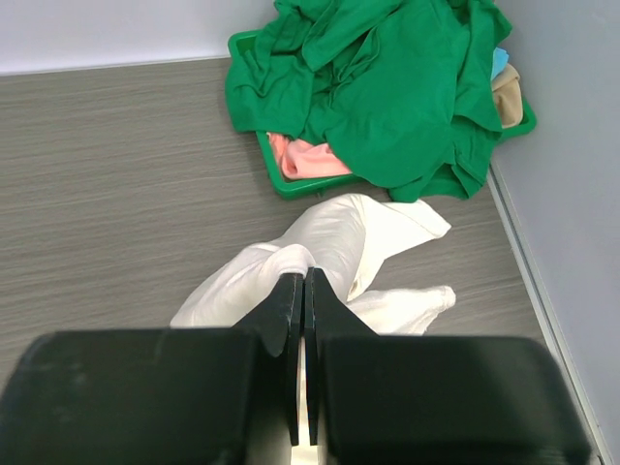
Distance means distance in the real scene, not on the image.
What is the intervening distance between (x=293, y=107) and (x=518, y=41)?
33.1 centimetres

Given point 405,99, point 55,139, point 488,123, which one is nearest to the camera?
point 405,99

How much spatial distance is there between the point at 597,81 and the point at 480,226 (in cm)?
20.8

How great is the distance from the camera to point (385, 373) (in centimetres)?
3.3

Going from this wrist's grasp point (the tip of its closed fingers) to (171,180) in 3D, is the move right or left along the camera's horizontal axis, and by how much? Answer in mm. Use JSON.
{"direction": "left", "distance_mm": 180}

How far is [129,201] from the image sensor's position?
0.482m

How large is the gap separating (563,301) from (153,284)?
1.732 ft

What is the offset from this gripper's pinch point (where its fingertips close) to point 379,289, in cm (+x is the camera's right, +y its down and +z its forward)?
(8.8, 5.3, 32.5)

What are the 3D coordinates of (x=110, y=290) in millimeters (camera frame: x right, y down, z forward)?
(-236, 68, 443)

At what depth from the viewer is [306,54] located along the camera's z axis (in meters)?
0.488

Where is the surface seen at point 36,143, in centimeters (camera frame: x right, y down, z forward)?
(-36.4, -11.7, 49.6)

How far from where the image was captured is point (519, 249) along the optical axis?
1.713 feet

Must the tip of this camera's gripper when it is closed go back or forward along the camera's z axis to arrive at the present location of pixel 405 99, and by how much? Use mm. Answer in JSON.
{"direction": "forward", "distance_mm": 272}

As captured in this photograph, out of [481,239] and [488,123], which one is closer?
[488,123]

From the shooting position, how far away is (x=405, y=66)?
44.0 cm

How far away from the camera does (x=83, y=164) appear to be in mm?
493

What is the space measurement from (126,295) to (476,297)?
43.0 centimetres

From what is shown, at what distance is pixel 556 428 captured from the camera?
0.030m

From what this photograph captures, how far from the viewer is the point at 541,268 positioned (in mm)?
520

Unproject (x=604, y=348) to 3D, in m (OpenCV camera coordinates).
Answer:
(0.355, 0.141, 0.456)

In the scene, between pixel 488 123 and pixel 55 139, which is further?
pixel 55 139

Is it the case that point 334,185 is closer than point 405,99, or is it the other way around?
point 405,99

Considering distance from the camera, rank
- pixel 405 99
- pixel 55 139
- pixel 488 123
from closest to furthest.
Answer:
pixel 405 99
pixel 488 123
pixel 55 139

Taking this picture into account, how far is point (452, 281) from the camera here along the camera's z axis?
487 mm

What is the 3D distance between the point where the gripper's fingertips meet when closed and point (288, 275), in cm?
1.8

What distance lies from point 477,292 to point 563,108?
25.3 centimetres

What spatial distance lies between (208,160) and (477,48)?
36.1 centimetres
